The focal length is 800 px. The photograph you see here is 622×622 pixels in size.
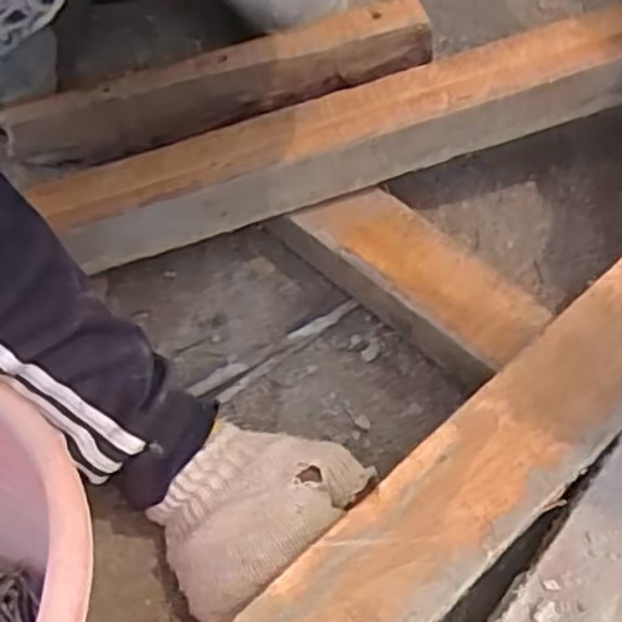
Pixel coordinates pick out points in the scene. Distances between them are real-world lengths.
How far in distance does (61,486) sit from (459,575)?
0.556 ft

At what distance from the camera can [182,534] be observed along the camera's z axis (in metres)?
0.414

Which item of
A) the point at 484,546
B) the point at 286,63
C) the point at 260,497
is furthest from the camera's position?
the point at 286,63

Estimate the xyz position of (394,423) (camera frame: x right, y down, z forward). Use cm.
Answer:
(5.0, 6.8, 47.7)

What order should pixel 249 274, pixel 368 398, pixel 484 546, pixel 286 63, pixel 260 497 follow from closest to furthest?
pixel 484 546 → pixel 260 497 → pixel 368 398 → pixel 249 274 → pixel 286 63

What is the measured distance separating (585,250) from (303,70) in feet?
0.803

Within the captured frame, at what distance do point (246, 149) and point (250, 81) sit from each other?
114mm

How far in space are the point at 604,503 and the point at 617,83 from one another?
10.70 inches

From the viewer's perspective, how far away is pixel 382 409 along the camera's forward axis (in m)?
0.482

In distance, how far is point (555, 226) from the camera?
0.552 m

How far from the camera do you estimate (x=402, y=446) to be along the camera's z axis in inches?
18.50

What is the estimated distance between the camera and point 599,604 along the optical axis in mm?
360

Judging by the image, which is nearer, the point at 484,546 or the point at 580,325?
the point at 484,546

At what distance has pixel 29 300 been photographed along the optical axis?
0.354m

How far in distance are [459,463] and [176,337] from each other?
0.751 feet

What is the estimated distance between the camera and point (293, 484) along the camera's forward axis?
388 mm

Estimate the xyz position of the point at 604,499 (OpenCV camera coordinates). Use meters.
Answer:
(0.144, 0.093, 0.388)

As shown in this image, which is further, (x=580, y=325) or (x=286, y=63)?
(x=286, y=63)

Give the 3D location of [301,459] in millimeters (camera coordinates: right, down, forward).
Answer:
(-5, 76, 404)

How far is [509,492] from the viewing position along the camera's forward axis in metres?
0.356

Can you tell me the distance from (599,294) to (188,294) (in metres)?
0.269

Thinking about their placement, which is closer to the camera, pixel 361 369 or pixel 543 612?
pixel 543 612

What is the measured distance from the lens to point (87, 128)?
1.991 feet
